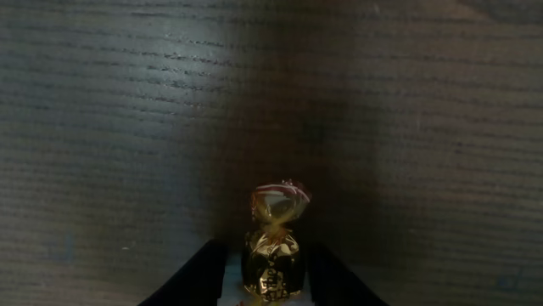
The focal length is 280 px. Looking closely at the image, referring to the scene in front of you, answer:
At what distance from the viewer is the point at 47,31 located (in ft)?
0.263

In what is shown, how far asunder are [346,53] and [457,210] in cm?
6.7

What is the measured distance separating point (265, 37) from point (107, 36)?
46 millimetres

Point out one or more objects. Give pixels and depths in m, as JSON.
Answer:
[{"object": "gold-wrapped candy", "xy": [273, 246], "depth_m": 0.084}]

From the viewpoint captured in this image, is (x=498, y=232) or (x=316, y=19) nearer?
(x=316, y=19)

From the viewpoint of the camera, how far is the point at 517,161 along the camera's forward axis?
9.2cm

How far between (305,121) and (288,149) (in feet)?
0.034

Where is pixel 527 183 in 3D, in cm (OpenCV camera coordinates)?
(8.8, 0.9, 9.4)

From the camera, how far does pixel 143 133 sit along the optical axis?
89mm

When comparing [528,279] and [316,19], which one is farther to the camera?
[528,279]

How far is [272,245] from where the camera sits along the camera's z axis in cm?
8.4

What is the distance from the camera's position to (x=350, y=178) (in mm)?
93

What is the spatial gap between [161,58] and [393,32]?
68 mm

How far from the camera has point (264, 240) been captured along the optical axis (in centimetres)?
8.5

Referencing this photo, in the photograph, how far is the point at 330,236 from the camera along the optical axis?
9.9 centimetres

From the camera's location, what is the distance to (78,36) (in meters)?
0.080

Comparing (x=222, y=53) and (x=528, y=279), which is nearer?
(x=222, y=53)

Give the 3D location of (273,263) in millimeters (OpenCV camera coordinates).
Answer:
(1, 32, 83)
